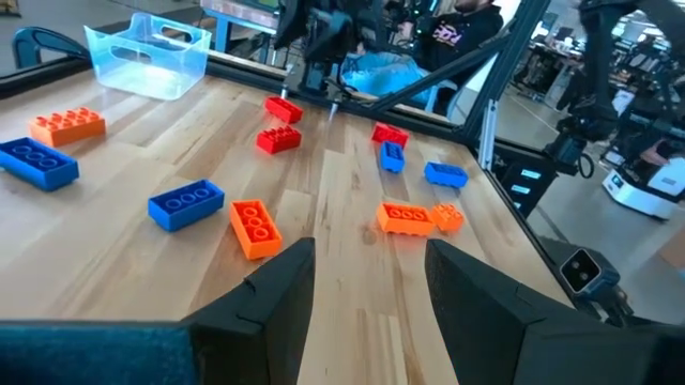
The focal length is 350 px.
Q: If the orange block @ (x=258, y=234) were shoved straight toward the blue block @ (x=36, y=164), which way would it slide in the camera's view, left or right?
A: left
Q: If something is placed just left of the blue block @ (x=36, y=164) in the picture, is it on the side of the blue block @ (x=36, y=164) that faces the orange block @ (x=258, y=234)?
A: no
